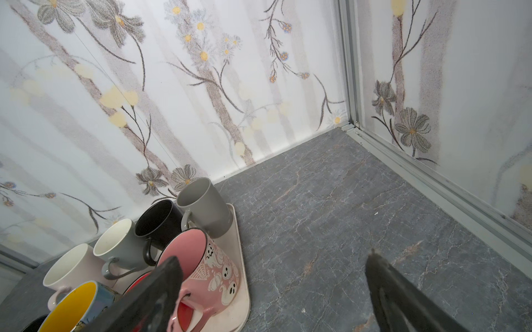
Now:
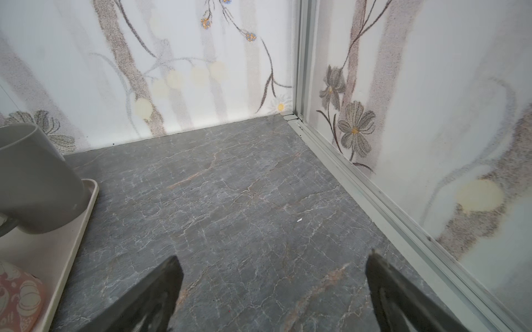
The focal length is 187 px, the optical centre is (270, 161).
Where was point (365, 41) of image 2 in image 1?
[406, 61]
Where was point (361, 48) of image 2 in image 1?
[404, 66]
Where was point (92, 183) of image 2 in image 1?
[230, 206]
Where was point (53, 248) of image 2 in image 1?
[226, 245]
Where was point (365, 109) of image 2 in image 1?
[418, 114]
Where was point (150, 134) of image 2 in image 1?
[245, 165]
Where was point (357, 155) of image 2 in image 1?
[418, 151]
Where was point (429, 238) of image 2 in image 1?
[503, 216]
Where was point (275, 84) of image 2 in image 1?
[329, 103]
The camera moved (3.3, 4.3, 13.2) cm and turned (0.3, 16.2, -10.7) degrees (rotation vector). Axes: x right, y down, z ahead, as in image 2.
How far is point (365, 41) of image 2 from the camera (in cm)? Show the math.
Same point in image 1: (406, 61)
Lens distortion: small, but non-square pixels can throw off triangulation
Depth by eye ≈ 30.1 cm
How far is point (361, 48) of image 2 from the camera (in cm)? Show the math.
Same point in image 1: (404, 66)
Lens distortion: small, but non-square pixels can throw off triangulation
Depth by eye ≈ 31.1 cm
